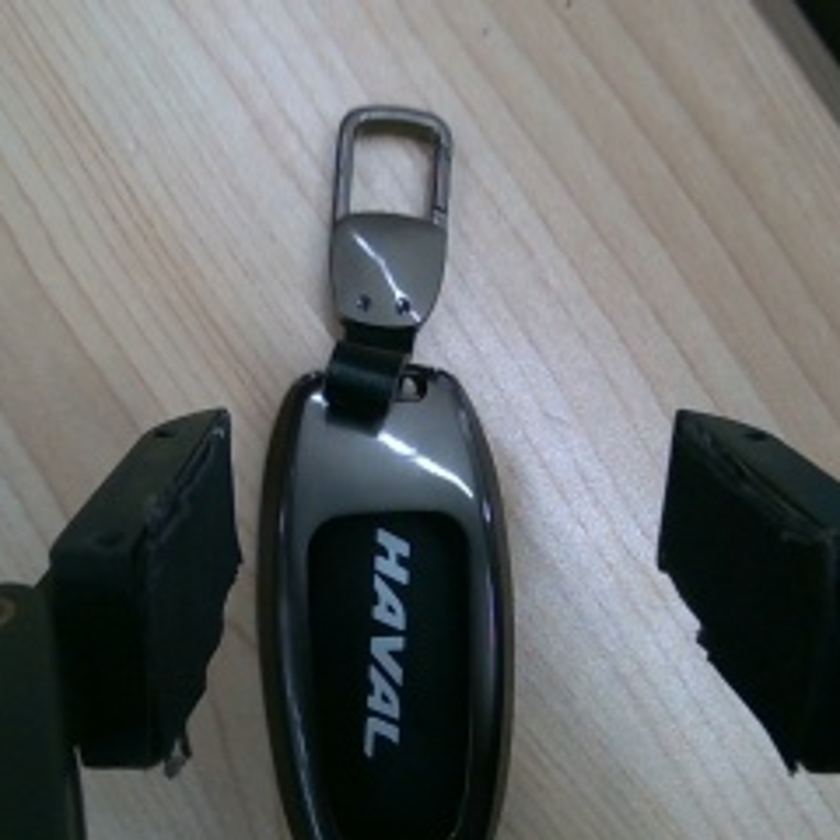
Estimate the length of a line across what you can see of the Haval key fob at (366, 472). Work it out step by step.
Actual span ≈ 3.7 cm
Edge pixels: (267, 472), (491, 472)
Span in the image = 491 - 267 = 224 px
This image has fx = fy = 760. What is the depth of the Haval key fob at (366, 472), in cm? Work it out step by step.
Distance = focal length · actual span / span in the image = 760 · 3.7 / 224 = 12.6 cm
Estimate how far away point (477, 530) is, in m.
0.126
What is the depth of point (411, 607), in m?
0.127
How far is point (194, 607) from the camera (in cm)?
8.0
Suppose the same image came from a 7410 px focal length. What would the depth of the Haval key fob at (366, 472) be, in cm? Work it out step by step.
Distance = focal length · actual span / span in the image = 7410 · 3.7 / 224 = 122.4 cm
